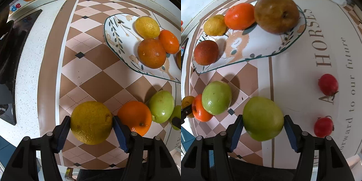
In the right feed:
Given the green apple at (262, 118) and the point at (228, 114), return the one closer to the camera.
the green apple at (262, 118)
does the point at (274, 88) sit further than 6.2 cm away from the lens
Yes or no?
yes
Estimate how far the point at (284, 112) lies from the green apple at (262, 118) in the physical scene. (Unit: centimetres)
5.2 cm
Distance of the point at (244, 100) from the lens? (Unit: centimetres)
14.5 cm
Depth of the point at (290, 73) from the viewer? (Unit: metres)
0.128 m
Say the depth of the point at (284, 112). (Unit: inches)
5.1 in
